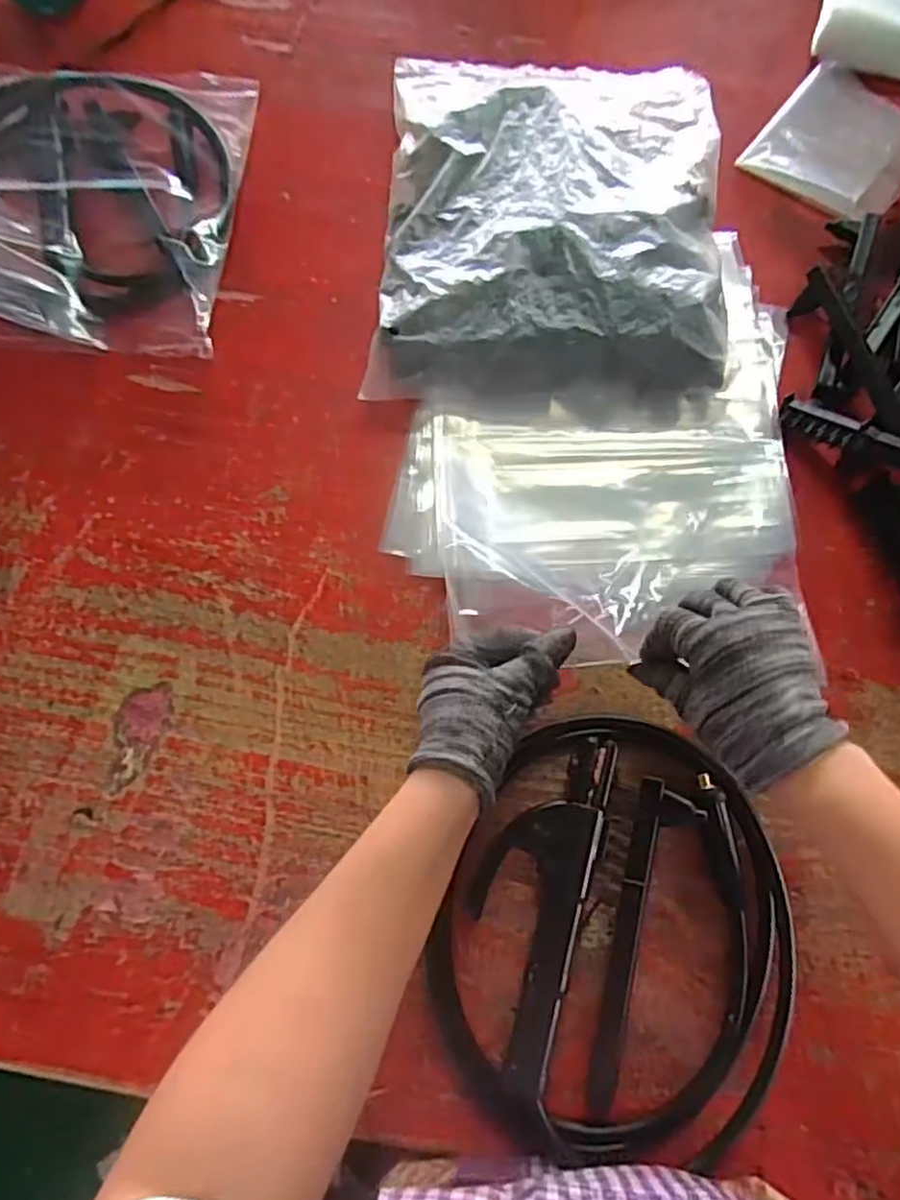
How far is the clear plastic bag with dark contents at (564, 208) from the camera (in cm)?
59.8
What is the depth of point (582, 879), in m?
0.410
